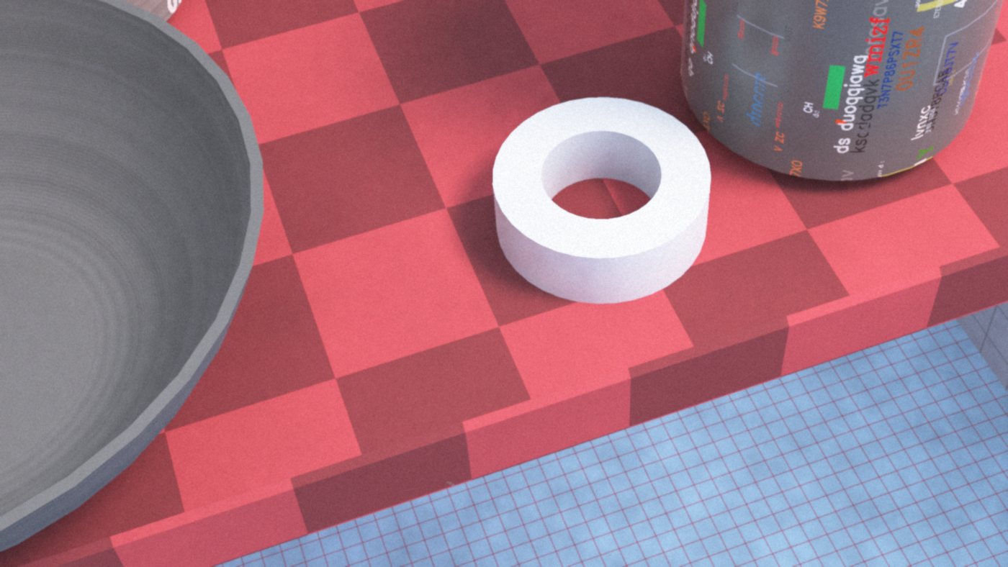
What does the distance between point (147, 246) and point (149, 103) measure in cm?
3.8

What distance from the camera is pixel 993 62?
429 mm

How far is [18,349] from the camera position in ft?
1.235

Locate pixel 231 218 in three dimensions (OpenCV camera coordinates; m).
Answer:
(-0.067, -0.016, 0.355)

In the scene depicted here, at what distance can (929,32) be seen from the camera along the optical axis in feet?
1.169

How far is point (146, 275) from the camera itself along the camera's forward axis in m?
0.382

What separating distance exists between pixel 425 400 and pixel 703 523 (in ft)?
3.527

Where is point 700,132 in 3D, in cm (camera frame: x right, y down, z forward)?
(5.7, -4.4, 41.8)

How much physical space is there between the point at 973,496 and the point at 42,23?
47.10 inches

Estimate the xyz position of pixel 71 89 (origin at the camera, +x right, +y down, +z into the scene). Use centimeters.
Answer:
(-11.9, -5.3, 39.7)

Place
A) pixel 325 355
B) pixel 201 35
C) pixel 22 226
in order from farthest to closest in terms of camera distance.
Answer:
pixel 201 35 > pixel 22 226 > pixel 325 355

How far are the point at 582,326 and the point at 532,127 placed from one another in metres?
0.058

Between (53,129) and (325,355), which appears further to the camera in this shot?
(53,129)

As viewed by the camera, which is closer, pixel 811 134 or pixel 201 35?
pixel 811 134

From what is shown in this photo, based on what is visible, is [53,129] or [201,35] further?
[201,35]

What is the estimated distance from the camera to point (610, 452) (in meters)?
1.454

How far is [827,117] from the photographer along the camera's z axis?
14.87 inches

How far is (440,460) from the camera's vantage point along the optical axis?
36.6cm

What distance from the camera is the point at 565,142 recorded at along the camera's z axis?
39.4 centimetres

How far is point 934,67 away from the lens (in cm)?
36.8

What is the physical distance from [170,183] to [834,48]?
17.5 cm

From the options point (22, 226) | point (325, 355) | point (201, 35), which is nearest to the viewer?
point (325, 355)
